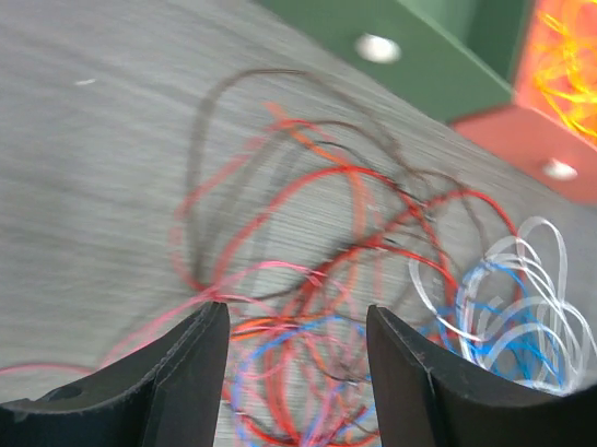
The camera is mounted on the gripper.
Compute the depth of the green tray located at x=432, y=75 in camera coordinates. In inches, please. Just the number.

11

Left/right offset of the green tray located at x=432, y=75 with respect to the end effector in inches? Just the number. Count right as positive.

+3

